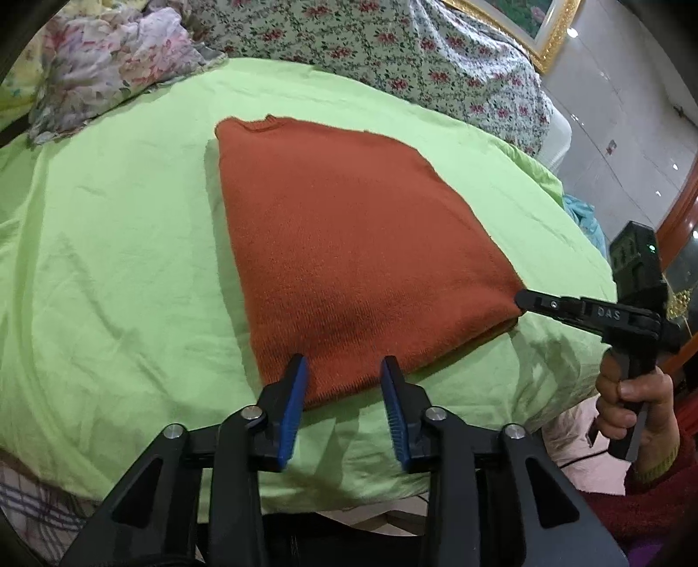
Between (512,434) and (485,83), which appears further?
(485,83)

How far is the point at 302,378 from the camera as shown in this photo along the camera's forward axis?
0.356 feet

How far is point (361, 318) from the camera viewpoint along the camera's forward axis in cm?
15.4

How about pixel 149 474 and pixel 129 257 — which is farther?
pixel 129 257

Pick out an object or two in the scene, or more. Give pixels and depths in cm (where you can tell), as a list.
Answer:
- orange sweater [349,244]: 17.8 cm
- green sheet [109,244]

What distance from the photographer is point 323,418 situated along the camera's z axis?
5.48 inches

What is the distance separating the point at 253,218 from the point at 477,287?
0.589 feet

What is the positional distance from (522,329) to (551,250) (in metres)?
0.26

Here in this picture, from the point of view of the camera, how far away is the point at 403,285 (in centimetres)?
17.4

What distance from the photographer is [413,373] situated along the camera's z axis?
0.17 m

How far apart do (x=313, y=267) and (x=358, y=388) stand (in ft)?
0.25

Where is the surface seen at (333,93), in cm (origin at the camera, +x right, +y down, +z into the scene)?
(-2.5, -43.6, 47.0)

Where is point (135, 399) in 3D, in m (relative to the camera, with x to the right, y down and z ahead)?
(-0.111, 0.057, 0.102)

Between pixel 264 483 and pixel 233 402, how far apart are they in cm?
5.2

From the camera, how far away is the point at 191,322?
0.456 feet

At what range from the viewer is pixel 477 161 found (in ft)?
1.69

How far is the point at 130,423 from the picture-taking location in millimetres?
94

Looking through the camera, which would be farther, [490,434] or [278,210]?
[278,210]
